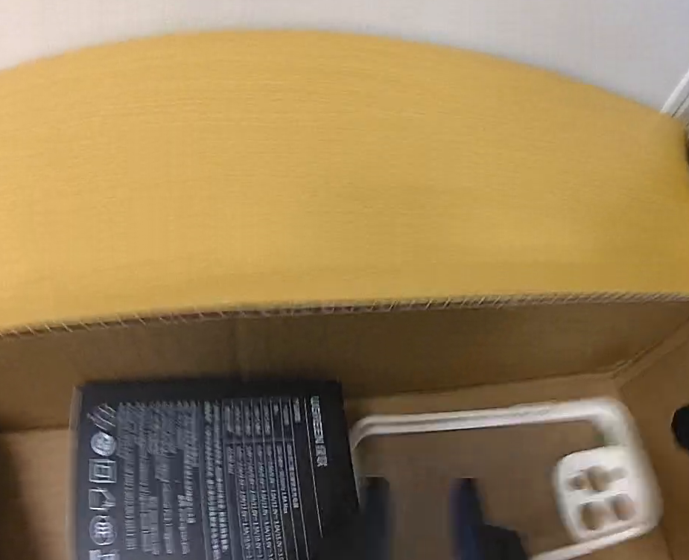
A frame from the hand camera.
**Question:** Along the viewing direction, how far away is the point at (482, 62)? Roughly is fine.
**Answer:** Around 52 cm

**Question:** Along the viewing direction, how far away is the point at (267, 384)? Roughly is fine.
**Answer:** Around 16 cm

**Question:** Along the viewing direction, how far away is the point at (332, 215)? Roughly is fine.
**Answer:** Around 30 cm

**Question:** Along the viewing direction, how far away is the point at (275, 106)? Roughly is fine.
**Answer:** Around 38 cm

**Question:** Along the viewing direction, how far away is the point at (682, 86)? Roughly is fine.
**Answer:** Around 58 cm

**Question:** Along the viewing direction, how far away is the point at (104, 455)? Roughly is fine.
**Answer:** Around 14 cm

